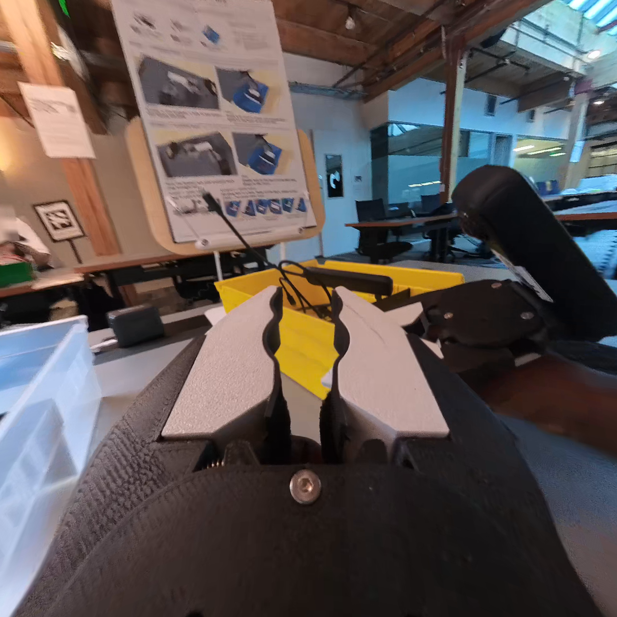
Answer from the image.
Prompt: For this photo, is pixel (x=41, y=129) or pixel (x=234, y=122) closer to the camera?
Response: Pixel (x=234, y=122)

Prompt: Tell me the distance from the viewpoint to pixel (x=93, y=82). (Unit: centimetres)
Response: ~431 centimetres

Prompt: Range to pixel (x=501, y=10)? (Unit: centimetres)
Response: ~319 centimetres

Prompt: I want to know how far pixel (x=371, y=211) is from pixel (x=93, y=82). (Unit: centimetres)
Response: ~516 centimetres

